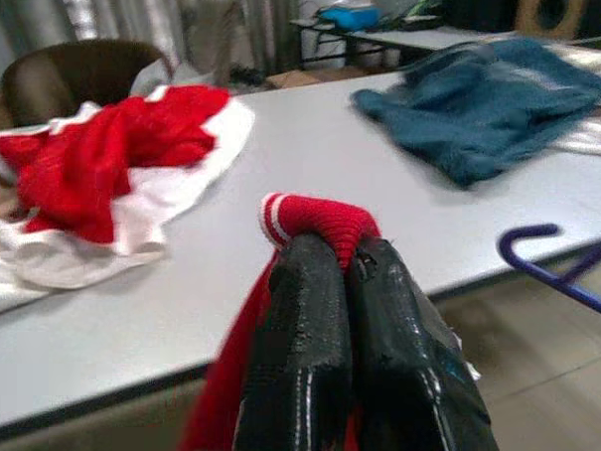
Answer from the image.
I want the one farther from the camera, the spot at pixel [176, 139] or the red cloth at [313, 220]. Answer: The spot at pixel [176, 139].
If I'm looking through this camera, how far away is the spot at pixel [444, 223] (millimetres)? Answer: I'd say 371 mm.
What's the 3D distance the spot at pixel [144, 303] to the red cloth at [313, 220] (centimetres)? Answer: That's roughly 25.0 cm.
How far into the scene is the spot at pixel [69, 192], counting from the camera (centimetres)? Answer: Close to 31.6 cm.
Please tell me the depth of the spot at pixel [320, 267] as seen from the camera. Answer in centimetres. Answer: I'd estimate 7.2 cm.
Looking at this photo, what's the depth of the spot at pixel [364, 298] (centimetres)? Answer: Close to 6.8 cm.
